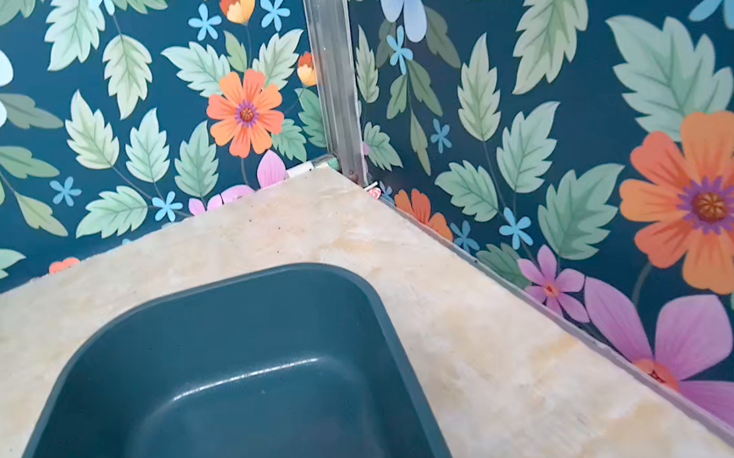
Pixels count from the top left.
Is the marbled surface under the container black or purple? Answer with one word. Beige
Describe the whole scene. The view looks into a corner where a dark container with rounded corners rests on a light, marbled surface. Two dark blue walls covered in colorful flowers and green leaves meet behind it, with a grey upright strip at the corner. The container's visible interior appears empty.
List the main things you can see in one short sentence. There is a dark teal container on a beige marbled surface, two walls with a floral pattern, and a metallic-looking strip where the walls meet.
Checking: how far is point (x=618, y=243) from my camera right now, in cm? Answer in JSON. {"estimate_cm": 31.2}
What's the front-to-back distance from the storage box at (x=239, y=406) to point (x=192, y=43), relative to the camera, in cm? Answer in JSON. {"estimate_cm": 18.6}
